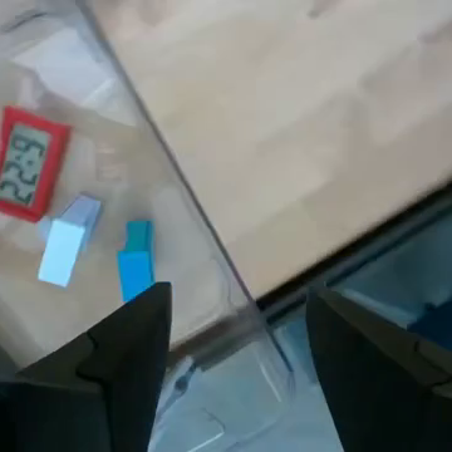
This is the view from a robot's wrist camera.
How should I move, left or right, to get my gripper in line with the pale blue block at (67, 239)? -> Left
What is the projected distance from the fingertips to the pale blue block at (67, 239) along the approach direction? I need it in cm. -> 9.6 cm
